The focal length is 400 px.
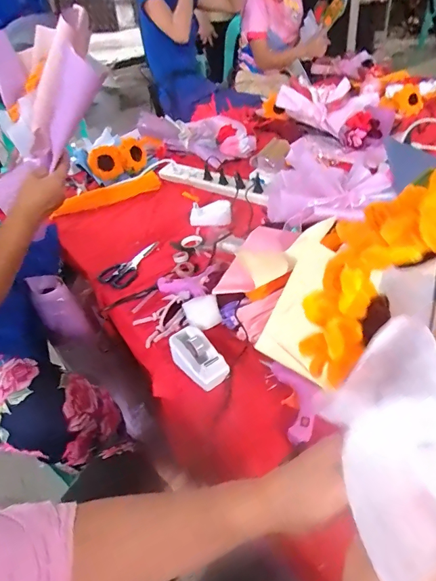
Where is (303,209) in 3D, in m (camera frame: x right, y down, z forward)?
(0.177, -0.167, 0.829)

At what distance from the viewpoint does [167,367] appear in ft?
2.146

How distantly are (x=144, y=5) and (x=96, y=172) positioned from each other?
884 mm

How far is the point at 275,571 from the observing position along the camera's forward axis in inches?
32.94

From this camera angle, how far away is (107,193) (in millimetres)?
1089

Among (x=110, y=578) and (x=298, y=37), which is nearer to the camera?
(x=110, y=578)

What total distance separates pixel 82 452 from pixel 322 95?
1.301 m

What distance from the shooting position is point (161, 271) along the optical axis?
2.774 ft

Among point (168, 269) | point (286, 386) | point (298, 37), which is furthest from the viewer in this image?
point (298, 37)

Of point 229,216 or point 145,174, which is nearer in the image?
point 229,216

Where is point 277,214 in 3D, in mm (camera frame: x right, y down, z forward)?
(125, -161, 847)

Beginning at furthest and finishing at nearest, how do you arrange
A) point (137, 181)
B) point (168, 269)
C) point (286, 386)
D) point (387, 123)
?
1. point (387, 123)
2. point (137, 181)
3. point (168, 269)
4. point (286, 386)

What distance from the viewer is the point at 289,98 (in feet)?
4.581

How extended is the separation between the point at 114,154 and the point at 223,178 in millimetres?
353

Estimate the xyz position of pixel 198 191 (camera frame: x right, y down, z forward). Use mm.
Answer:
(-56, -277, 1118)

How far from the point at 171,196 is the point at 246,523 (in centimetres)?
92.2

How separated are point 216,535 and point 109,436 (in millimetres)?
420

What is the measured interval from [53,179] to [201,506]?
0.600 metres

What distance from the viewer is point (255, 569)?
0.847 m

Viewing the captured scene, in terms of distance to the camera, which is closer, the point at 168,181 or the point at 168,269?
the point at 168,269

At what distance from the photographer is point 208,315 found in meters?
0.695

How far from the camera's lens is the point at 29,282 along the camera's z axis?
84.4 cm

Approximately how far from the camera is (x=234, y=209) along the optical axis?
101.7 cm
